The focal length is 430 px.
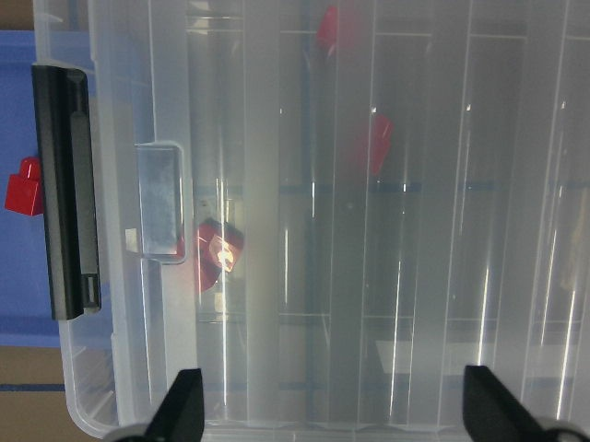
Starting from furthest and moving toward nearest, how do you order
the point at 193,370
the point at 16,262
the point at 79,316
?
the point at 16,262, the point at 79,316, the point at 193,370

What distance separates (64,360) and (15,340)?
0.214 m

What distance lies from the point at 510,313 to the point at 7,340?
504mm

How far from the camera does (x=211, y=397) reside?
303mm

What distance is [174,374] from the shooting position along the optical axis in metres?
0.305

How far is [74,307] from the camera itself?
1.004ft

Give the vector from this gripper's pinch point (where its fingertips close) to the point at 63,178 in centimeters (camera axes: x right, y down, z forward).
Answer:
(-17.1, -8.8, 12.9)

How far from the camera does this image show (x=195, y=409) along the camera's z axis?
0.448 feet

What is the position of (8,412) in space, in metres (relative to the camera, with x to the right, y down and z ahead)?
(-0.350, 0.231, 0.514)

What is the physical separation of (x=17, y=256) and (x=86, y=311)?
0.228m

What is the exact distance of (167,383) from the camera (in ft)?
1.007

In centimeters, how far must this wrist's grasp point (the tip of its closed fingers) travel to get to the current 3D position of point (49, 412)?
50.0

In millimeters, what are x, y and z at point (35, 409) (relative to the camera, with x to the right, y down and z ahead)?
(-315, 225, 512)

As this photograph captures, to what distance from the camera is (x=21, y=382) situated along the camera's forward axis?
0.506m

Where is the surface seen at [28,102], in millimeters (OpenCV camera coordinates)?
(-282, -126, 446)

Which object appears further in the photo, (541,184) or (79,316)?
(79,316)

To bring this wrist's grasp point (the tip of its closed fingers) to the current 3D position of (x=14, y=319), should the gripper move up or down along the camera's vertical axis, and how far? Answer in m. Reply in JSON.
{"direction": "down", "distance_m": 0.053}

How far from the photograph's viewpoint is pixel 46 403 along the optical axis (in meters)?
0.511

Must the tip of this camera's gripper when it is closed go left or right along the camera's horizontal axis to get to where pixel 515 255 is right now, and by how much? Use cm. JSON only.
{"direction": "right", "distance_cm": 13.0}

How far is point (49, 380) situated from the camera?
50.4 cm

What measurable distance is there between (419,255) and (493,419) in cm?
16.4

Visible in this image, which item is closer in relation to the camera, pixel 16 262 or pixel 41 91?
pixel 41 91

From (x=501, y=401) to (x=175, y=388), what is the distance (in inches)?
3.73

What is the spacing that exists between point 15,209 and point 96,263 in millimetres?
197

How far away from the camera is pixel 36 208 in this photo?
43.8 cm

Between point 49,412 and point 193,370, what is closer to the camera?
point 193,370

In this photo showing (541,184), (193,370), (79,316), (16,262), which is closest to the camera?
(193,370)
